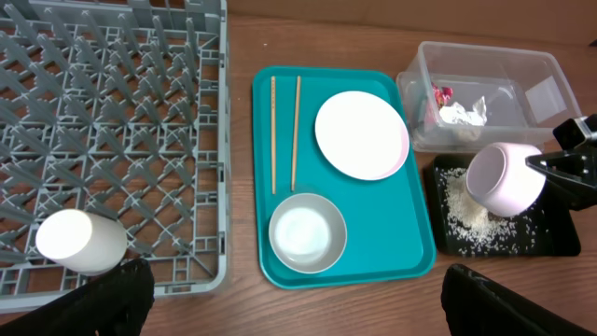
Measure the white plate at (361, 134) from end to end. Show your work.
Real span ≈ 18.2 cm
Endpoints: (316, 135), (407, 135)
Apparent span = 407 - 316 = 91 px
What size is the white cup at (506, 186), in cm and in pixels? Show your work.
Real span ≈ 10.8 cm
Endpoints: (506, 143), (506, 216)
Apparent span = 216 - 143 = 73 px
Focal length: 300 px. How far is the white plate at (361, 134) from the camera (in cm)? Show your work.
Depth = focal length · real span / apparent span = 300 · 18.2 / 91 = 60.0 cm
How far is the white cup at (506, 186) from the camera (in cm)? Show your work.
Depth = focal length · real span / apparent span = 300 · 10.8 / 73 = 44.4 cm
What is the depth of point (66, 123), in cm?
48.0
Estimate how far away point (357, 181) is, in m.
0.553
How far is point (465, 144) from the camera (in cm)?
59.9
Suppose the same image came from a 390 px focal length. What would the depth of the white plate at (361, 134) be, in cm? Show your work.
Depth = focal length · real span / apparent span = 390 · 18.2 / 91 = 78.0 cm
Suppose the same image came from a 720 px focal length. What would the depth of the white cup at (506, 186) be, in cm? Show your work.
Depth = focal length · real span / apparent span = 720 · 10.8 / 73 = 106.5 cm
